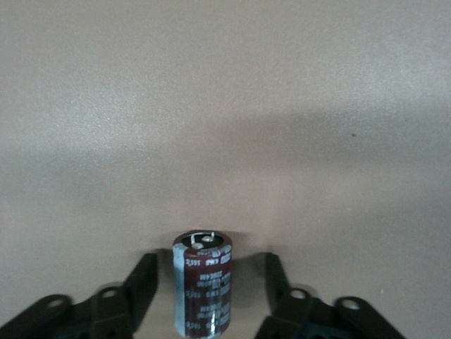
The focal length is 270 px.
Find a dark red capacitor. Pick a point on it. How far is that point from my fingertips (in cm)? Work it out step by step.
Where the fingertips would meet: pixel (210, 276), depth ≈ 16.4 cm
Dark red capacitor: pixel (204, 284), depth ≈ 12.9 cm
Forward = object depth − fingertip depth = 12.9 − 16.4 = -3.5 cm
Right of the fingertips ≈ -0.1 cm
Down from the fingertips ≈ -1.0 cm
Total distance = √(forward² + right² + down²) = √((-3.5)² + (-0.1)² + (-1.0)²) = 3.6 cm
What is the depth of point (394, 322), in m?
0.158
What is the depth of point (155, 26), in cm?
14.0
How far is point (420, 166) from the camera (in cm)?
14.4
